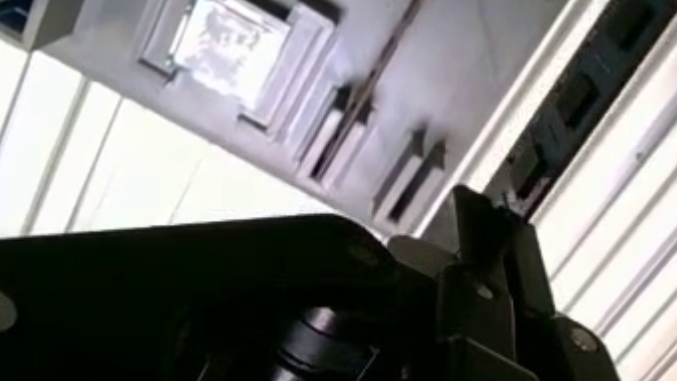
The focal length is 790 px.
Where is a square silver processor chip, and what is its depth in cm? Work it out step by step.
Pixel: (230, 42)
Edge pixels: (185, 24), (273, 68)
Apparent size = sqrt((273 - 185)**2 + (68 - 24)**2) = 98 px
Real size ~ 3.6 cm
Depth = focal length * real size / apparent size = 790 * 3.6 / 98 = 29.0 cm
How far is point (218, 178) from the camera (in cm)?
34.3
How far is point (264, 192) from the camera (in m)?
0.35
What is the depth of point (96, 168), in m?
0.34
